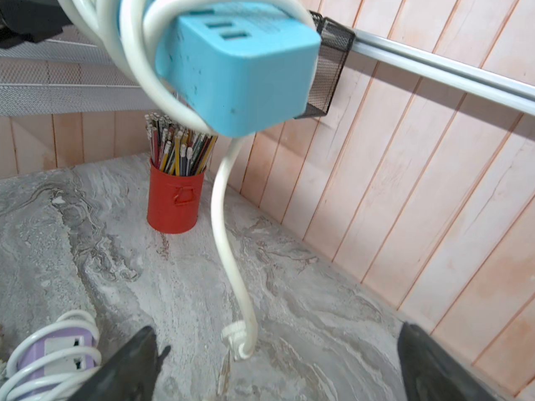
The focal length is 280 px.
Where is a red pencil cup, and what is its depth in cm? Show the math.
Pixel: (174, 193)
Edges: (149, 197), (198, 204)
Size in pixels = sqrt((198 - 149)^2 + (204 - 197)^2) = 49 px
True size ≈ 8.4 cm
Distance = focal length * true size / size in pixels = 280 * 8.4 / 49 = 48.0 cm
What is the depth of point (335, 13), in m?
0.508
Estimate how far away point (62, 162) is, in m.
0.628
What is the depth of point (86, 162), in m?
0.667
